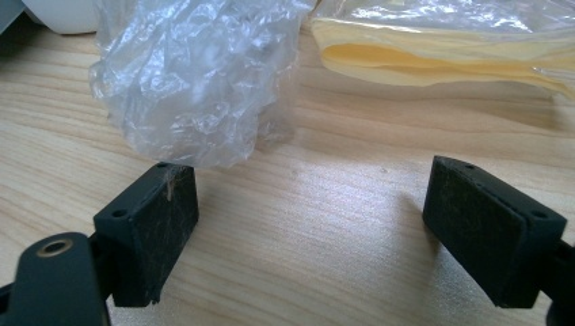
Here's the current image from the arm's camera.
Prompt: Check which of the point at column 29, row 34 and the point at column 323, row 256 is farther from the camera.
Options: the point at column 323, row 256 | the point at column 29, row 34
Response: the point at column 29, row 34

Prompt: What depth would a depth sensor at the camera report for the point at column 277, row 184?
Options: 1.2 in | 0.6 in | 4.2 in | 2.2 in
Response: 4.2 in

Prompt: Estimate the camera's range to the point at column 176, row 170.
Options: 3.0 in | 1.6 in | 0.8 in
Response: 3.0 in

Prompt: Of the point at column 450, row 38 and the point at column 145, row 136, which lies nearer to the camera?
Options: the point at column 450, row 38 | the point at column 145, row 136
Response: the point at column 145, row 136

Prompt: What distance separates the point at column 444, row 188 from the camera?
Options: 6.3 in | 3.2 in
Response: 3.2 in

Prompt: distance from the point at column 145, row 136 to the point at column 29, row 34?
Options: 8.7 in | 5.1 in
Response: 5.1 in

